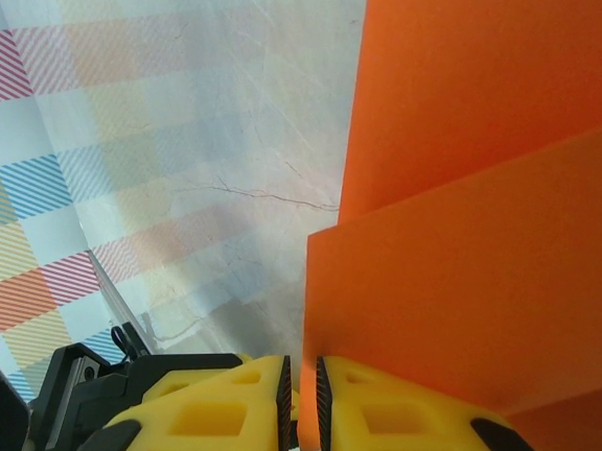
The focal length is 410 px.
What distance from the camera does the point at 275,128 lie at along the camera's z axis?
0.11 meters

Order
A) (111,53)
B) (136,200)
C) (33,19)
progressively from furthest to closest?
1. (33,19)
2. (136,200)
3. (111,53)

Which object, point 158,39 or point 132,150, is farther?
point 132,150

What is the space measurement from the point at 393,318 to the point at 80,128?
0.35 meters

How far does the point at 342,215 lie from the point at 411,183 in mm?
21

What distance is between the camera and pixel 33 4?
32.3cm

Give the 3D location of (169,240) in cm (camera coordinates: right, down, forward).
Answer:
(-7.6, 0.9, 23.7)

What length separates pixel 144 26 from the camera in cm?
15.6

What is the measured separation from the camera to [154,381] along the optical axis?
143 millimetres

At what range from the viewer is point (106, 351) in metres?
0.78

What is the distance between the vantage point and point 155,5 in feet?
0.47

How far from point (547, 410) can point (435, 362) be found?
18mm

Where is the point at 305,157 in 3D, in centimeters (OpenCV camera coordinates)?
(0.1, -1.7, 10.3)

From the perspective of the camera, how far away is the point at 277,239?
0.13 metres

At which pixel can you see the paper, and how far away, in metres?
[469,231], 0.064 metres

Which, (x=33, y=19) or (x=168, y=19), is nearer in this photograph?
(x=168, y=19)

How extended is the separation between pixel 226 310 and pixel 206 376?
0.05 m

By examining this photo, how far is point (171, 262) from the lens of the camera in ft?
0.82
